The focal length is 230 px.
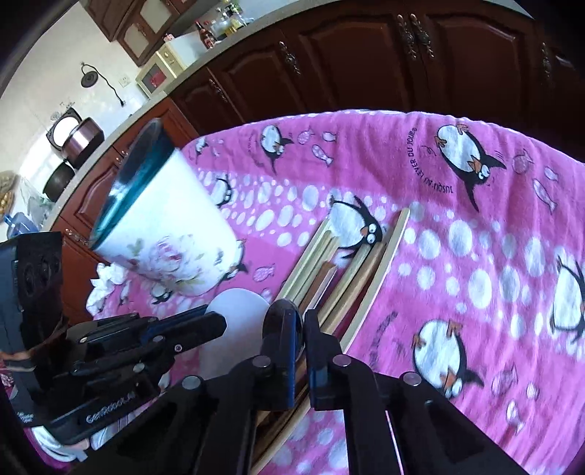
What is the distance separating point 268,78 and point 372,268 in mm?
871

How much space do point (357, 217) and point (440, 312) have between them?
9.5 cm

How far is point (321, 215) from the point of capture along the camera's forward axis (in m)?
0.19

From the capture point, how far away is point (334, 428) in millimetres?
102

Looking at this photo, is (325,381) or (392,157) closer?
(325,381)

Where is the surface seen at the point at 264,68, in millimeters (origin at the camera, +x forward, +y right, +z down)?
(610, -112, -713)

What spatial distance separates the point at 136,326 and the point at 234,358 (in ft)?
0.24

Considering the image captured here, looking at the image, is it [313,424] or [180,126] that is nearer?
[313,424]

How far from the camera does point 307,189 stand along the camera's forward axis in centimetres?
20.4

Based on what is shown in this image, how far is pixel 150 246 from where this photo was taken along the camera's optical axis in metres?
0.14

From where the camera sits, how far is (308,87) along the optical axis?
2.091 ft

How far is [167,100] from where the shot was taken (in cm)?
86.2

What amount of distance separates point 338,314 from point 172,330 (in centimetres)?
10.5

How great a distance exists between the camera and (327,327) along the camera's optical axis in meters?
0.13

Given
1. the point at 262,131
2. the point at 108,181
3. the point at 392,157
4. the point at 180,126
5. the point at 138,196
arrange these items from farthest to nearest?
1. the point at 180,126
2. the point at 108,181
3. the point at 262,131
4. the point at 392,157
5. the point at 138,196

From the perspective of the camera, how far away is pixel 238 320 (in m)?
0.15

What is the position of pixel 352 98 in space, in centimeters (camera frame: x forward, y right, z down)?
(61.0, 19.8, -55.3)

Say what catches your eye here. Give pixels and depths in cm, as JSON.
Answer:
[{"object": "dark spoon", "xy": [278, 314], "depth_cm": 11.9}, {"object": "white spoon", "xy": [238, 318], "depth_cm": 14.8}, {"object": "holder", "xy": [165, 238], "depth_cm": 14.6}]
